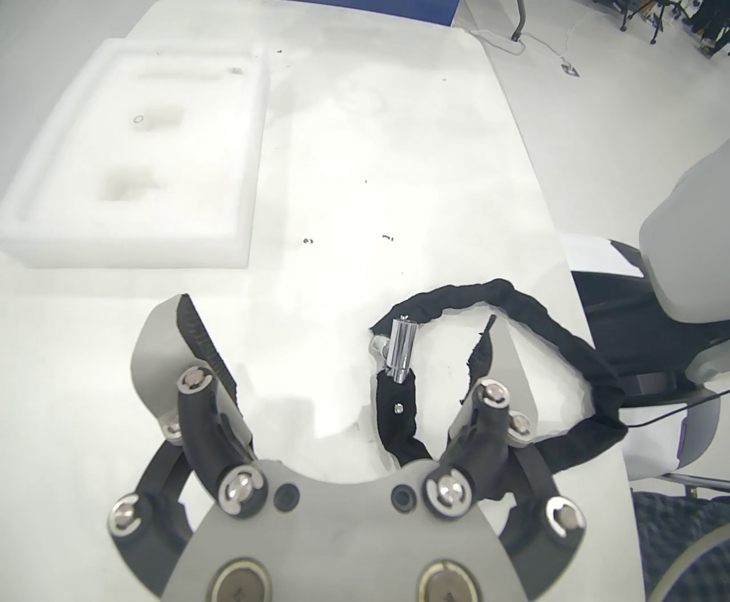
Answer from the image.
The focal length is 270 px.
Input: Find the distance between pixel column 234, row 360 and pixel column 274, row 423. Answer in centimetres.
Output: 5.7 cm.
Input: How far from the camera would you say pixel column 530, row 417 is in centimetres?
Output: 8.3 cm.
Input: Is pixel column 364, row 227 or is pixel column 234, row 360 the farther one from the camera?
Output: Pixel column 364, row 227.
